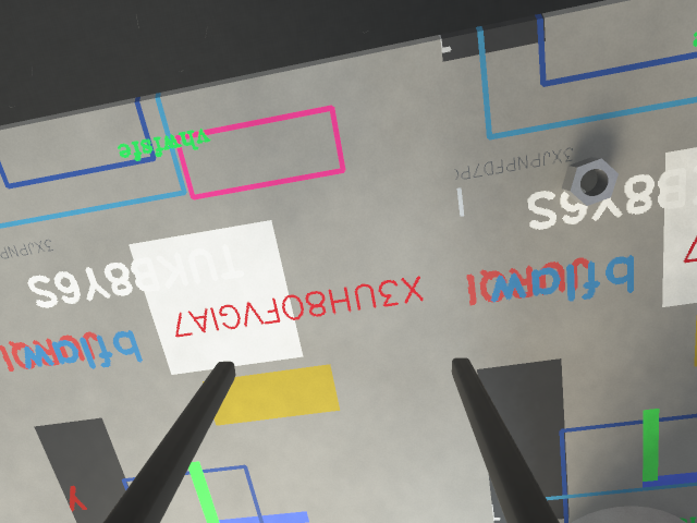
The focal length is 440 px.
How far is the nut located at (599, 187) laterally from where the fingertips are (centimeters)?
10.1 to the right
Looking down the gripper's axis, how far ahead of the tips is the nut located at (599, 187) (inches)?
1.1
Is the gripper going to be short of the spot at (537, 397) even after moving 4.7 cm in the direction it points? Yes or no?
No.
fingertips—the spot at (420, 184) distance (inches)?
3.2
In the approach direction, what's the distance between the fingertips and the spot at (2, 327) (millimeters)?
38
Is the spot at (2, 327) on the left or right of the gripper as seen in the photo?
left
